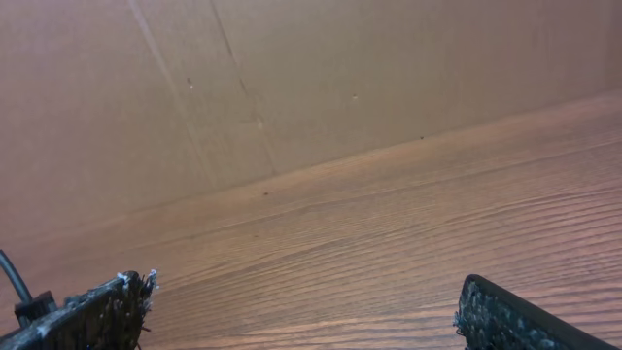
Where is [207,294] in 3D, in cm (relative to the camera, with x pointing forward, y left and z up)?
(39.7, 12.8, -15.2)

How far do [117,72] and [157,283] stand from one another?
16.37 inches

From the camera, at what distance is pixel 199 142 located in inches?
25.77

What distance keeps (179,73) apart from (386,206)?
0.45 meters

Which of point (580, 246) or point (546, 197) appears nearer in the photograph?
point (580, 246)

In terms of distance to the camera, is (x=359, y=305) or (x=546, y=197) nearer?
(x=359, y=305)

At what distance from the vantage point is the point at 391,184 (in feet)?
1.61

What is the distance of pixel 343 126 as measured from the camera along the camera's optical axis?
61.2cm

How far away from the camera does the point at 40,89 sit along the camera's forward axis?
0.64 metres

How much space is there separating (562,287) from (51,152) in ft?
2.99

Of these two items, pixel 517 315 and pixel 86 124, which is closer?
pixel 517 315

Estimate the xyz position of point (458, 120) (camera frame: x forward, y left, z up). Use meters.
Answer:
(0.586, -0.280, 0.100)

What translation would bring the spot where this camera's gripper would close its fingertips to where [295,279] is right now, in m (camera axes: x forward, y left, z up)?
(0.278, 0.014, -0.090)

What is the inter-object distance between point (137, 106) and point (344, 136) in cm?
42.1

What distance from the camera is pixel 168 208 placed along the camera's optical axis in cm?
69.3

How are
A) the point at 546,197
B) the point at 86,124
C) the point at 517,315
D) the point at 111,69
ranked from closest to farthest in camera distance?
the point at 517,315, the point at 546,197, the point at 111,69, the point at 86,124

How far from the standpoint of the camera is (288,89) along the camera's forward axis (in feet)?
1.94

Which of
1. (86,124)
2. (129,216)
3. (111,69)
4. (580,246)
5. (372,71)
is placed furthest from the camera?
(129,216)

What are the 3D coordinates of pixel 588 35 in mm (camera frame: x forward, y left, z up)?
(509, -456, 225)

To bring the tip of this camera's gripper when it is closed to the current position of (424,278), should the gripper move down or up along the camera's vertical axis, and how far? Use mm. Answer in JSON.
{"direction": "down", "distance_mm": 70}

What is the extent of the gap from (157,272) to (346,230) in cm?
29.5

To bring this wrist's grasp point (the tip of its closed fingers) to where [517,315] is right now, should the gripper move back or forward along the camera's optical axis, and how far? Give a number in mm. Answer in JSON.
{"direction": "back", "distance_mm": 25}

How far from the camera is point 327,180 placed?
0.58 metres

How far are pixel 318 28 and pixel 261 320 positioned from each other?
1.515 ft

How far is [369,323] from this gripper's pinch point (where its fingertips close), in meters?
0.23

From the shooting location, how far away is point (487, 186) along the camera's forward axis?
1.353 feet

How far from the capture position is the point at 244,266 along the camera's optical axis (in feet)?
1.39
